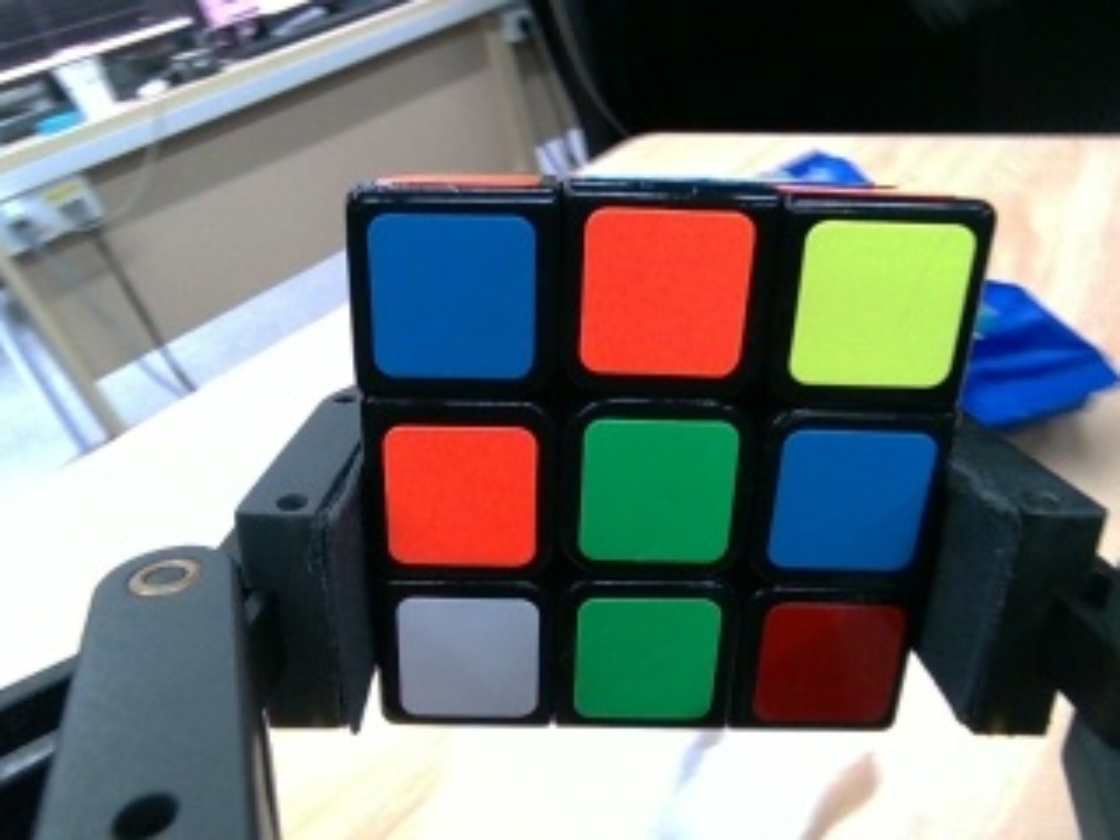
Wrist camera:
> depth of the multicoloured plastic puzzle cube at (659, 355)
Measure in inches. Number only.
3.1
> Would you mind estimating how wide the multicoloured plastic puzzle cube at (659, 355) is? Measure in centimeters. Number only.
6.3
